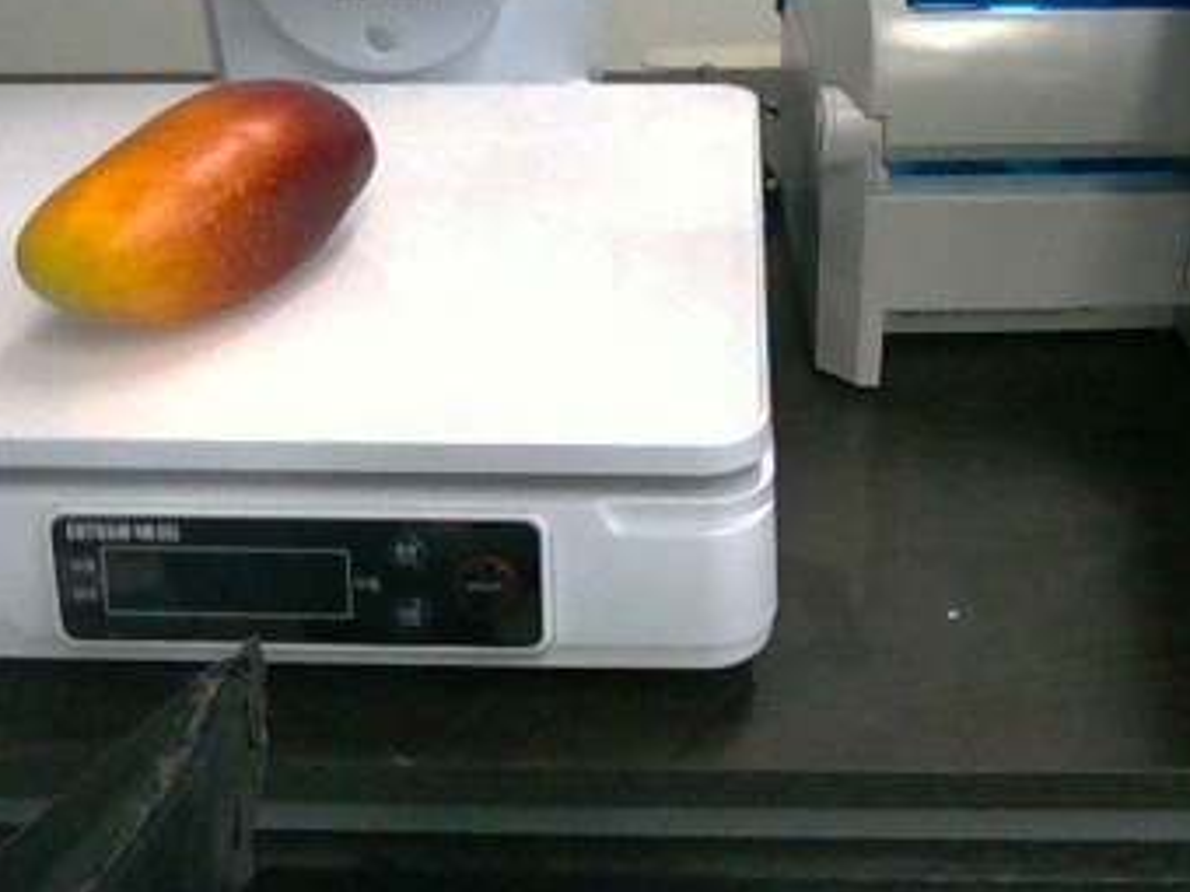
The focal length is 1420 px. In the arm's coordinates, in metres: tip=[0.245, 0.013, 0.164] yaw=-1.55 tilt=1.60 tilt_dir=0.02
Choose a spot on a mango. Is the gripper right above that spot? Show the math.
Mango: pixel (194, 197)
Going straight down, the gripper lands: below the image
Gap right in the image ≈ -0.153 m
Gap up in the image ≈ 0.291 m
Image right, in the arm's axes = (cos(yaw), sin(yaw)) = (cos(-1.55), sin(-1.55)) = (0.021, -1.000)
Image up, in the arm's axes = (-sin(yaw), cos(yaw)) = (1.000, 0.021)
Move = gap right × image right + gap up × image up = -0.153 × (0.021, -1.000) + 0.291 × (1.000, 0.021) = (0.288, 0.159) m
New position = tip + move = (0.245, 0.013) + (0.288, 0.159) = (0.533, 0.172) m
Distance to move = √(0.288² + 0.159²) = 0.329 m
Lined up (within 0.02 m)? 0.329 ≥ 0.02, so no
